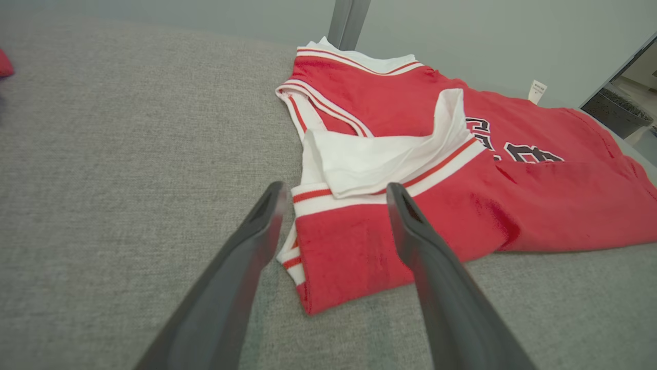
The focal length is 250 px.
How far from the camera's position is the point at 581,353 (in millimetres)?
133

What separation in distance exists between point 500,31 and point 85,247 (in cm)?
88.8

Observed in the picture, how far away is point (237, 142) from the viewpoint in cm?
16.2

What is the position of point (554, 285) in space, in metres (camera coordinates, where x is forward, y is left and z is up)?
(0.155, -0.146, -0.070)

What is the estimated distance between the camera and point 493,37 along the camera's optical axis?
25.91 inches

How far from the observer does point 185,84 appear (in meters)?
0.190

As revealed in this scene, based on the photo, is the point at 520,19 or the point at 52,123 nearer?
the point at 52,123

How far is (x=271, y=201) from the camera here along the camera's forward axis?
93 mm

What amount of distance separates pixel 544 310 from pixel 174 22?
2.285ft

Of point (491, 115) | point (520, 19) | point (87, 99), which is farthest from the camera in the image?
point (520, 19)

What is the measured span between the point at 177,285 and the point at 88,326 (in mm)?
32

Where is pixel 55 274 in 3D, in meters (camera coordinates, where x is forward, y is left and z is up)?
(0.095, 0.110, -0.040)

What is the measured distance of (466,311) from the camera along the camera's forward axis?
5.8 centimetres

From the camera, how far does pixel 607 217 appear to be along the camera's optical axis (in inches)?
8.32

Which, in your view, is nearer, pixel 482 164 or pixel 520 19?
pixel 482 164

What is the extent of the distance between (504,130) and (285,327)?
0.281 m

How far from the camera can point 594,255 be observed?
185 millimetres

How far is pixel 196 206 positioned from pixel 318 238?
0.212 feet

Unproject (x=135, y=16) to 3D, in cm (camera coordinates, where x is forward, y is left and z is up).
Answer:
(47.9, 38.2, 32.0)

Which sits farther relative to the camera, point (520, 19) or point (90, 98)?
point (520, 19)

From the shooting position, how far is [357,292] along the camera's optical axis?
11.7cm

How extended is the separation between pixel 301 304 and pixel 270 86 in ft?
0.574

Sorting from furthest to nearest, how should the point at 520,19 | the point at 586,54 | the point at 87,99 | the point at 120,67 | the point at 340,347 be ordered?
1. the point at 586,54
2. the point at 520,19
3. the point at 120,67
4. the point at 87,99
5. the point at 340,347
